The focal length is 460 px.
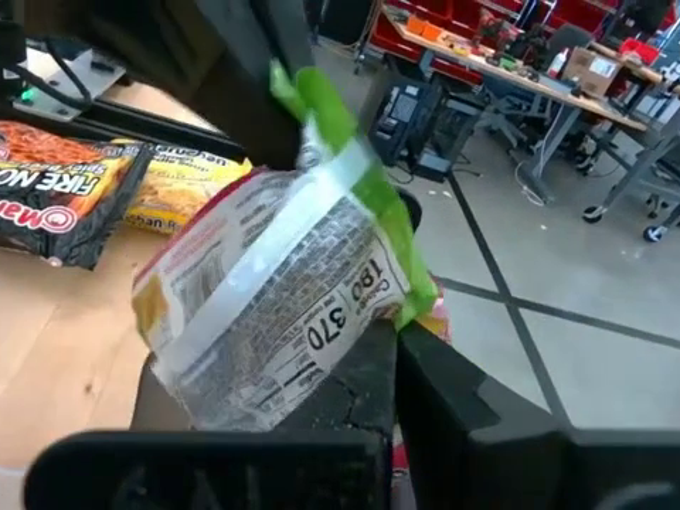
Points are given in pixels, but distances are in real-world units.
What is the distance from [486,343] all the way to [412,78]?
1.51m

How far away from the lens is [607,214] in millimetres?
3363

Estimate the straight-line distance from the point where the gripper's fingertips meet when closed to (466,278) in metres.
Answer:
2.05

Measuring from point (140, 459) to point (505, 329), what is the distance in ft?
6.54

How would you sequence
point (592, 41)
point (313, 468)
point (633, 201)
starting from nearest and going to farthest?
1. point (313, 468)
2. point (592, 41)
3. point (633, 201)

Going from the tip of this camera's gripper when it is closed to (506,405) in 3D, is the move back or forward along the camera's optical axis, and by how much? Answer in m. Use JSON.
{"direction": "back", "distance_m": 0.045}

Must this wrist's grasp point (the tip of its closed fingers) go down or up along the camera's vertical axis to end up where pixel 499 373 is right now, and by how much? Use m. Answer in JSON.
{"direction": "down", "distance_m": 0.414}

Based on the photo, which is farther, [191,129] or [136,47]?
[191,129]

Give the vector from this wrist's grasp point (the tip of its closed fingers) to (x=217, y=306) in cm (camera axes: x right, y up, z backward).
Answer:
(-4.1, 0.7, -0.2)

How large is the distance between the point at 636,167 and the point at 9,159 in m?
3.53

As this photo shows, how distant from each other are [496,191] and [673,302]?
1.20 meters

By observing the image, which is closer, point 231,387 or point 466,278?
point 231,387

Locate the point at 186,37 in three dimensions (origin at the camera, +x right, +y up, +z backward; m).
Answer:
(-0.035, 0.050, -0.105)

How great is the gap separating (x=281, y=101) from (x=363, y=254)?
41mm

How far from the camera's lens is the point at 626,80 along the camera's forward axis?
10.353 ft

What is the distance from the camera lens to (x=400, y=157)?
8.950ft

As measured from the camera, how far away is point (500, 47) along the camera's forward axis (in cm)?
273.5

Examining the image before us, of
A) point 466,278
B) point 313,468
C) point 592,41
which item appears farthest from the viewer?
point 592,41

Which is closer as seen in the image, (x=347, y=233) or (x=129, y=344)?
(x=347, y=233)

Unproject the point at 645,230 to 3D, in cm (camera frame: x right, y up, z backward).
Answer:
(224.0, 18.1, -331.5)

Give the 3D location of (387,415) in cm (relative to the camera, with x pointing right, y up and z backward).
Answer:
(0.6, -2.2, -6.2)

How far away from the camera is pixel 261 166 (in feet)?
0.40

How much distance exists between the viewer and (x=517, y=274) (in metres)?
2.26

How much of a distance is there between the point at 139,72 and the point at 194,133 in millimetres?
397

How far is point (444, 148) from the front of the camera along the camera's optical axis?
2734 millimetres

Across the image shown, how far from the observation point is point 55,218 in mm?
308

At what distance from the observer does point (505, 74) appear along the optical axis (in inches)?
102.03
